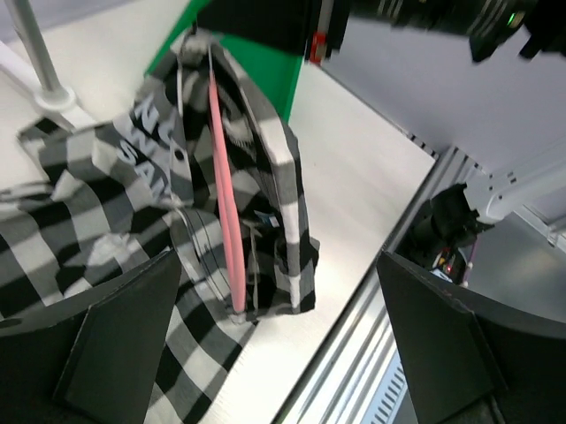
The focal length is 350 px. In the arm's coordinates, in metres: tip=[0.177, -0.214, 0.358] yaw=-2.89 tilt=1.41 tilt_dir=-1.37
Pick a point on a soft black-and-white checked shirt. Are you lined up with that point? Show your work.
Soft black-and-white checked shirt: at (128, 192)
Spot straight below the gripper: (202, 358)
Error right in the picture ≈ -0.126 m
Error up in the picture ≈ 0.203 m
Picture right, in the arm's axes = (cos(yaw), sin(yaw)) = (cos(-2.89), sin(-2.89)) = (-0.969, -0.249)
Picture up, in the arm's axes = (-sin(yaw), cos(yaw)) = (0.249, -0.969)
Move = error right × picture right + error up × picture up = -0.126 × (-0.969, -0.249) + 0.203 × (0.249, -0.969) = (0.173, -0.165) m
Goal = tip + move = (0.177, -0.214) + (0.173, -0.165) = (0.350, -0.379) m
Length of the move = √(0.173² + (-0.165)²) = 0.239 m
Lined up (within 0.02 m)? 0.239 ≥ 0.02, so no
